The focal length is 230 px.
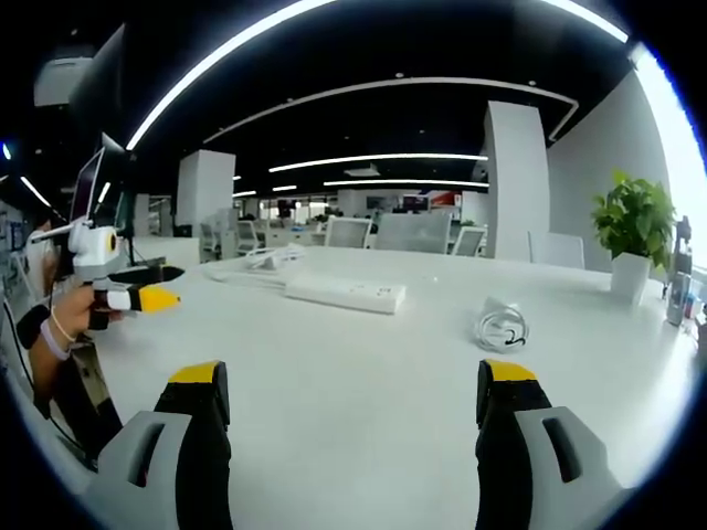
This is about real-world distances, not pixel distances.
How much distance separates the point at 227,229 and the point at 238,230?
0.25 m

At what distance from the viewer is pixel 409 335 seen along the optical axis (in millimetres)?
270

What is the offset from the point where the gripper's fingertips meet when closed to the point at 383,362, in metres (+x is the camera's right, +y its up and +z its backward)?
(0.020, -0.041, -0.085)

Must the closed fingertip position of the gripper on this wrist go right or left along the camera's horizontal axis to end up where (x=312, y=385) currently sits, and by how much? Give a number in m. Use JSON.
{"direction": "left", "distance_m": 0.045}

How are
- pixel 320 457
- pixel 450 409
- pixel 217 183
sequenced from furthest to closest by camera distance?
pixel 217 183, pixel 450 409, pixel 320 457

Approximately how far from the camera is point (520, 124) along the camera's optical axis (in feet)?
5.83

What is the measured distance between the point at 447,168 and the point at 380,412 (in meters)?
4.87

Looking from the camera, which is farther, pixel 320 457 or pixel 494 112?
pixel 494 112

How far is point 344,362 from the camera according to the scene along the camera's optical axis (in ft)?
0.70

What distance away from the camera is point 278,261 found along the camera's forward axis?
664mm

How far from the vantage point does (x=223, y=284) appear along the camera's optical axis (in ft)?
1.53

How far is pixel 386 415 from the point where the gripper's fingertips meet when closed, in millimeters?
58

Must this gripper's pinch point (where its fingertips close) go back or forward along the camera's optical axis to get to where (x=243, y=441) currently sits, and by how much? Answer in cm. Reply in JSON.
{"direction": "back", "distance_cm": 2.1}

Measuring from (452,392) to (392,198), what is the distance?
4669 mm

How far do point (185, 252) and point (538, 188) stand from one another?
366.0 cm

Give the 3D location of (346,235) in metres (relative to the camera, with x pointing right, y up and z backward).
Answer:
(-0.050, 0.249, -2.037)

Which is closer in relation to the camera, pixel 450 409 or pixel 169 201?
pixel 450 409

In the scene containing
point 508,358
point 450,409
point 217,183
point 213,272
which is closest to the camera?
point 450,409

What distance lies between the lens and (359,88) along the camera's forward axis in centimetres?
221.3

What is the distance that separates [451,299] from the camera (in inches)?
15.71

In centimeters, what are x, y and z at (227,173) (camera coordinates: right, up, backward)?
(-270.1, 195.6, -427.6)

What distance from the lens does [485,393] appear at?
0.250 feet

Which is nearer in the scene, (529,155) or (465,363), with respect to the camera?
(465,363)

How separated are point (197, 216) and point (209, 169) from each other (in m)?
1.04

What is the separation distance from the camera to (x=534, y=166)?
72.04 inches

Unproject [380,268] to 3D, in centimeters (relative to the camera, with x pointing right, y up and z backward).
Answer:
(8.3, -1.3, -67.9)

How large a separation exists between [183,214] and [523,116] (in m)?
5.99
